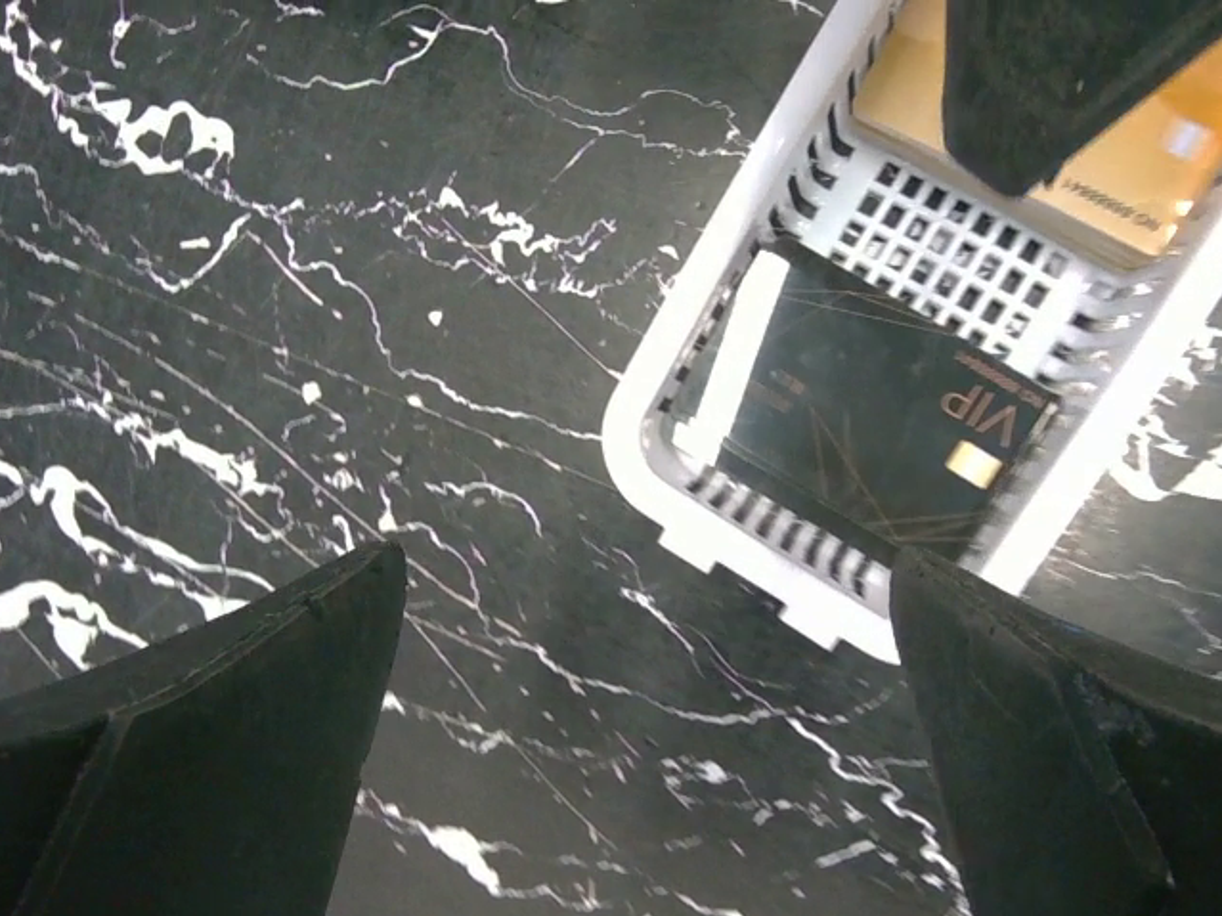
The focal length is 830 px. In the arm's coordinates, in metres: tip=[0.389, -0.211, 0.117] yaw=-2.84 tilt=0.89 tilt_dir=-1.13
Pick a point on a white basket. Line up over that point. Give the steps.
White basket: at (1091, 329)
Spot straight below the gripper: (684, 538)
Offset right in the picture ≈ 0.106 m
Offset up in the picture ≈ 0.055 m
Picture right, in the arm's axes = (cos(yaw), sin(yaw)) = (cos(-2.84), sin(-2.84)) = (-0.955, -0.297)
Picture up, in the arm's axes = (-sin(yaw), cos(yaw)) = (0.297, -0.955)
Move = offset right × picture right + offset up × picture up = 0.106 × (-0.955, -0.297) + 0.055 × (0.297, -0.955) = (-0.085, -0.084) m
Goal = tip + move = (0.389, -0.211) + (-0.085, -0.084) = (0.304, -0.295) m
Length of the move = √((-0.085)² + (-0.084)²) = 0.120 m
Lined up before the move (within 0.02 m)? 0.120 ≥ 0.02, so no
